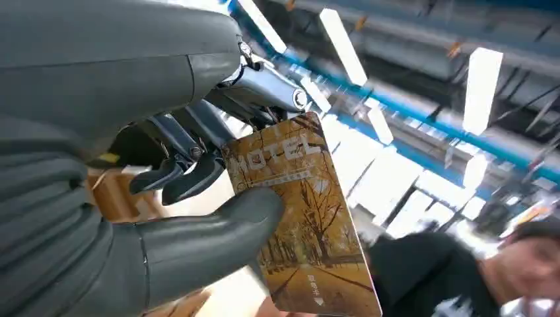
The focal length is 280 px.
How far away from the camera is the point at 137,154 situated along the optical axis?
677 mm

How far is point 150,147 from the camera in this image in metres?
0.692

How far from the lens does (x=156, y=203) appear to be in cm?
31.5

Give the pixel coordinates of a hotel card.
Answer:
[304,218]
